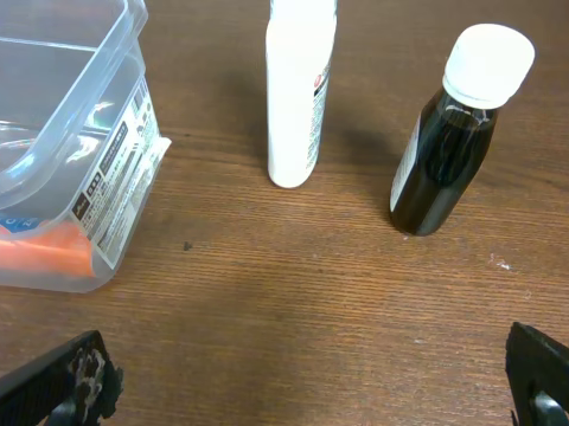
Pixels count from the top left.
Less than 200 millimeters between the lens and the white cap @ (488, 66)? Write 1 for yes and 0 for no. 1
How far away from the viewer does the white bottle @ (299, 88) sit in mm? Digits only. 183
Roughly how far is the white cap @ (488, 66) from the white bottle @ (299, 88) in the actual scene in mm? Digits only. 81
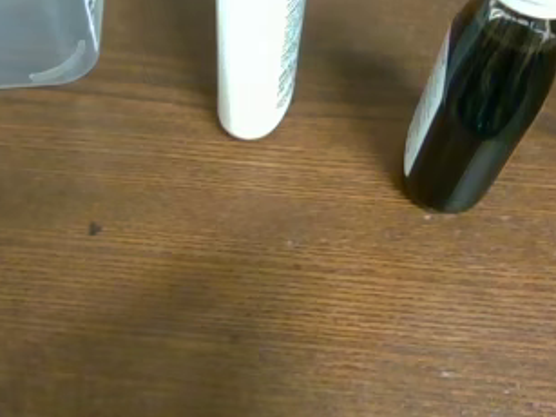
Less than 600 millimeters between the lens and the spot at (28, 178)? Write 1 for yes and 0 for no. 1
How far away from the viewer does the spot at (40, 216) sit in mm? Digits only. 223
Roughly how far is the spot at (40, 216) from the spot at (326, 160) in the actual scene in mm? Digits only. 116
